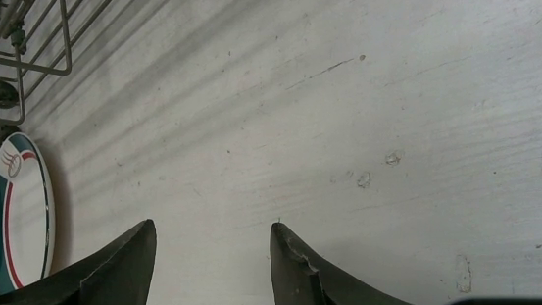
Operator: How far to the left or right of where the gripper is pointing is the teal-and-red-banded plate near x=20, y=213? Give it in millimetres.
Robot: left: 246
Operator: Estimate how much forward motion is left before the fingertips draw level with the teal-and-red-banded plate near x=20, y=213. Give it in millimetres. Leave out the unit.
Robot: 185
